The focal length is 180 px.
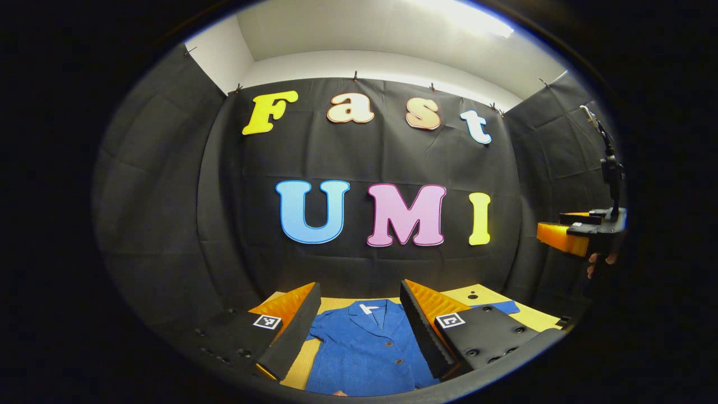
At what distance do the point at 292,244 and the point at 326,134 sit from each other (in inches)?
24.51

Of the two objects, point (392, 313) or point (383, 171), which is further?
point (383, 171)

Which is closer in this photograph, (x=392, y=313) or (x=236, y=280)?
(x=392, y=313)

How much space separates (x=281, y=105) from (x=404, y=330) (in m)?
1.325

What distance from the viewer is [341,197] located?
0.788 metres

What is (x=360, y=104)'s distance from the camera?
2.597 feet

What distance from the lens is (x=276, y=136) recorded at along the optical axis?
31.22 inches

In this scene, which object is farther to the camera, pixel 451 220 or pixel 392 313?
pixel 451 220

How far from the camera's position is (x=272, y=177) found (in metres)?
0.793

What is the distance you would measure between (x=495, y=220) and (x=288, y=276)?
3.786 ft

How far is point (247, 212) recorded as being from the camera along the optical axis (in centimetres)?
80.0

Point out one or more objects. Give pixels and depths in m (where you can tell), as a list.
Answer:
- blue buttoned jacket (364, 347)
- wooden table (482, 295): 0.646 m

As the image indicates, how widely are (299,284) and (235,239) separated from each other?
1.456ft

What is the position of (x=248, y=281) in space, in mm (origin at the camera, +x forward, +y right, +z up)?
(813, -645, -490)

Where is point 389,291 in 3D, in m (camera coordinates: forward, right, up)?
(0.797, 0.146, -0.478)

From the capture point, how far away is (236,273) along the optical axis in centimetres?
76.7

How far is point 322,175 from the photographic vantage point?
31.32 inches

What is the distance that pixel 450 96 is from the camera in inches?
30.94
